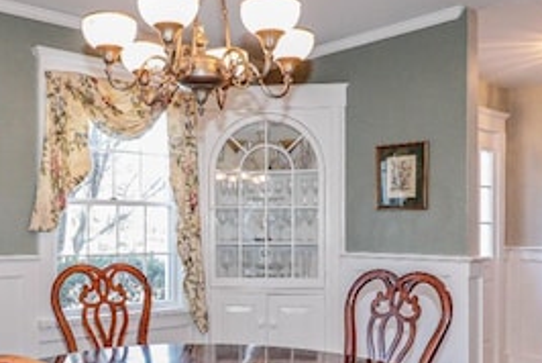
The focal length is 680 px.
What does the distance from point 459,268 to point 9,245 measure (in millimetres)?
2433

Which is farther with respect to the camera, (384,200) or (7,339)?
(384,200)

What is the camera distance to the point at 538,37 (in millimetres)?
4705

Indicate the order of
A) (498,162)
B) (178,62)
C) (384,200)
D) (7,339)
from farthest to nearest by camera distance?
(498,162) → (384,200) → (7,339) → (178,62)

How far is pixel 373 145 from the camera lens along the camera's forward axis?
4333mm

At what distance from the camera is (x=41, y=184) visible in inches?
142

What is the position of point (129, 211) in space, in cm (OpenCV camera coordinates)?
(-87, 18, 414)

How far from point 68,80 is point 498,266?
3.96m

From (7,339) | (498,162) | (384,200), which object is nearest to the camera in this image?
(7,339)

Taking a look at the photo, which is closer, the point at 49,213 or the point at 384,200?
the point at 49,213

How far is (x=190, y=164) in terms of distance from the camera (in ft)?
14.2

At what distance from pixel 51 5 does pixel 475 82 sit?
2328mm

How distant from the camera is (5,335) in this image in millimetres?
3409

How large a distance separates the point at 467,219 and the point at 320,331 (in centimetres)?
115

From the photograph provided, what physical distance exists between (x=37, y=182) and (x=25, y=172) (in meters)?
0.08

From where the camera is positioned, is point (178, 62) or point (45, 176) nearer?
point (178, 62)

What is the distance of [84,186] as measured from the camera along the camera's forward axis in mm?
3957

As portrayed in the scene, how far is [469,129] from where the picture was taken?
12.9 feet

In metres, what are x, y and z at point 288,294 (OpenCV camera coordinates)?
(0.10, 0.74, 4.42)

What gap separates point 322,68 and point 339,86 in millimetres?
212

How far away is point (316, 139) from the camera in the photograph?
178 inches

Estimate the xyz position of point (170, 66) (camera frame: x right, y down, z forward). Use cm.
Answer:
(-31, -34, 210)

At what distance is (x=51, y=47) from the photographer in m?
3.79
